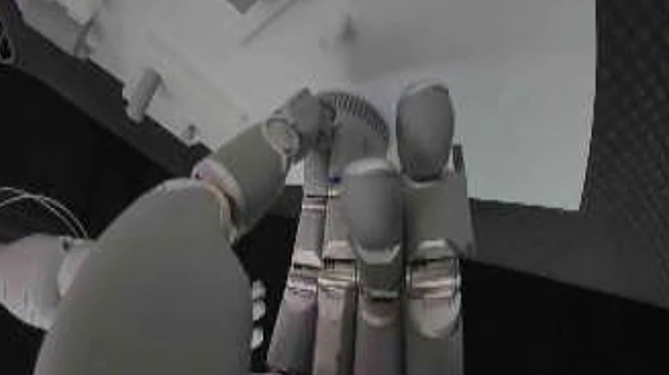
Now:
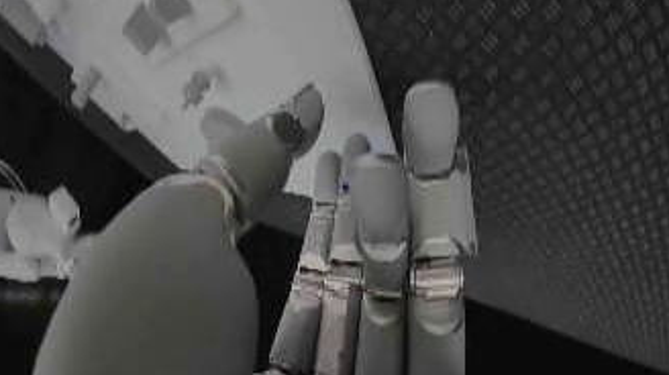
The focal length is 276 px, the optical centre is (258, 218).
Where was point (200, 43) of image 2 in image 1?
out of view
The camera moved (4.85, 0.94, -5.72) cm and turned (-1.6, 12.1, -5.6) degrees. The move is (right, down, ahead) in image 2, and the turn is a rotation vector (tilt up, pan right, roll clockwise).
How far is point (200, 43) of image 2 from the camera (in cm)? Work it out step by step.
In image 1: out of view, so can't triangulate
Depth ≈ 16.1 cm
